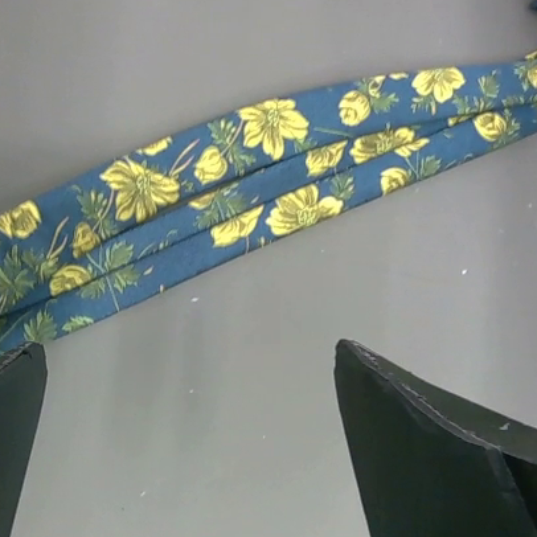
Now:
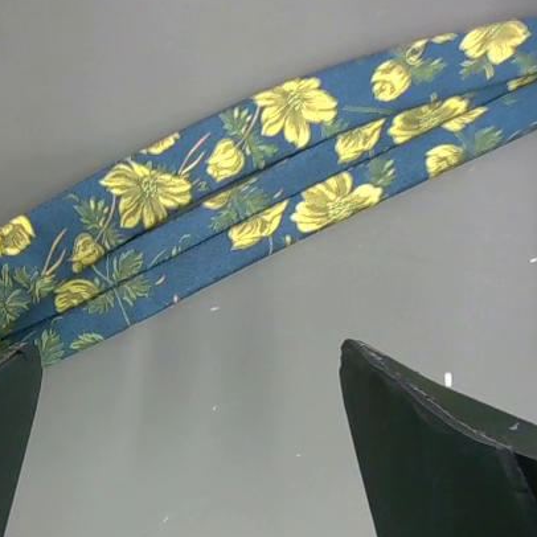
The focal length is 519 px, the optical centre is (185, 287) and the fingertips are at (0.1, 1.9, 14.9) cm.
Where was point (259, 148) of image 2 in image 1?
[241, 158]
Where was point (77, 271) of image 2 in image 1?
[76, 257]
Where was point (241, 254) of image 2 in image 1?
[221, 251]
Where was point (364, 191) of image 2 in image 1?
[328, 202]
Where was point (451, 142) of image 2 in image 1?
[401, 165]
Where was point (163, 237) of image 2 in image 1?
[152, 231]
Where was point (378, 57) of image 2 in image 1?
[345, 87]
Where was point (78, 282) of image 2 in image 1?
[73, 268]
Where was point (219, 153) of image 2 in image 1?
[206, 159]
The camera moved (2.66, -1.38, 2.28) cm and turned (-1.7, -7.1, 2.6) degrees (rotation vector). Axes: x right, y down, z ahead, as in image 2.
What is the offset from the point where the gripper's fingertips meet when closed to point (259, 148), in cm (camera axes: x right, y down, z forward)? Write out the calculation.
Same point in image 1: (241, 158)
Lens distortion: small
Corrected for the turn = (241, 158) rotated by (1.7, 7.1, -2.6) degrees = (301, 135)
Parallax in x = 301 - 259 = 42 px
Pixels from centre = 301 - 185 = 116 px
Depth = (focal length · move right - pixels from centre · move ahead) / parallax = (519 · 2.66 - 116 · 2.28) / 42 = (1380.54 - 264.48) / 42 = 1116.06 / 42 = 26.6 cm
Right of the camera = (x - centre x) · depth / focal length = (259 - 185) · 26.6 / 519 = 3.8 cm
Down from the camera = (y - centre y) · depth / focal length = (148 - 287) · 26.6 / 519 = -7.1 cm
From the fingertips = (right, down, depth) - fingertips = (3.8, -7.1, 26.6) - (0.1, 1.9, 14.9) = (3.7, -9.0, 11.7) cm
Between the fingers? no
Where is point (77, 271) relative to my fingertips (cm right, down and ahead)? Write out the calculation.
Same point in image 1: (76, 257)
Lens distortion: small
Corrected for the turn = (76, 257) rotated by (1.7, 7.1, -2.6) degrees = (140, 246)
Parallax in x = 140 - 77 = 63 px
Pixels from centre = 140 - 185 = -45 px
Depth = (focal length · move right - pixels from centre · move ahead) / parallax = (519 · 2.66 - (-45) · 2.28) / 63 = (1380.54 - (-102.6)) / 63 = 1483.14 / 63 = 23.5 cm
Right of the camera = (x - centre x) · depth / focal length = (77 - 185) · 23.5 / 519 = -4.9 cm
Down from the camera = (y - centre y) · depth / focal length = (271 - 287) · 23.5 / 519 = -0.7 cm
From the fingertips = (right, down, depth) - fingertips = (-4.9, -0.7, 23.5) - (0.1, 1.9, 14.9) = (-5.0, -2.6, 8.6) cm
Between the fingers? no
